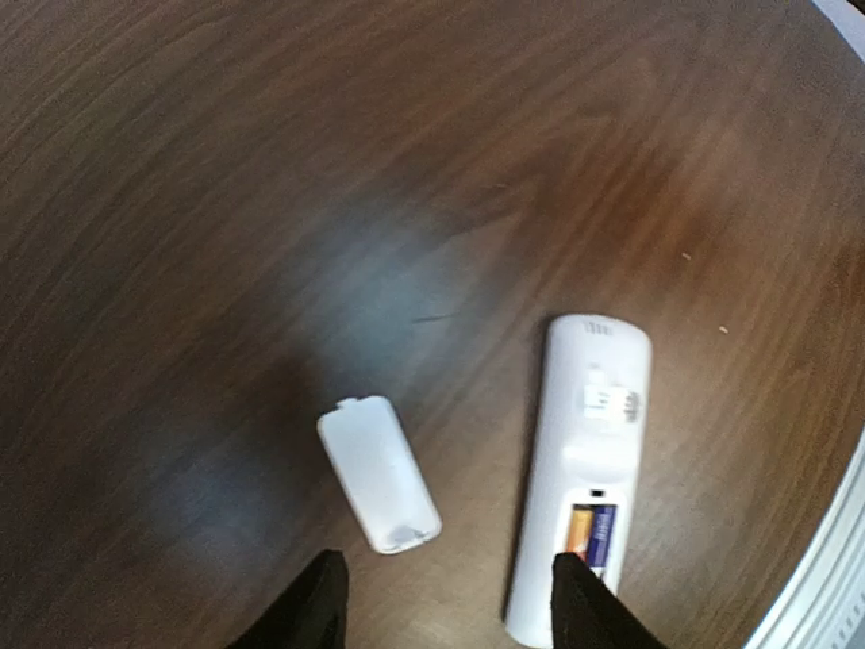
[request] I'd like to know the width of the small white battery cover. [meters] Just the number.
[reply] 0.030
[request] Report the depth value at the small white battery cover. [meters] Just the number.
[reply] 0.168
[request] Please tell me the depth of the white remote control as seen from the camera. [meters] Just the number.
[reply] 0.168
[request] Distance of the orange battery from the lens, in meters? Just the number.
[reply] 0.161
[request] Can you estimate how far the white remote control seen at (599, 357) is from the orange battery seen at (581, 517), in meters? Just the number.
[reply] 0.062
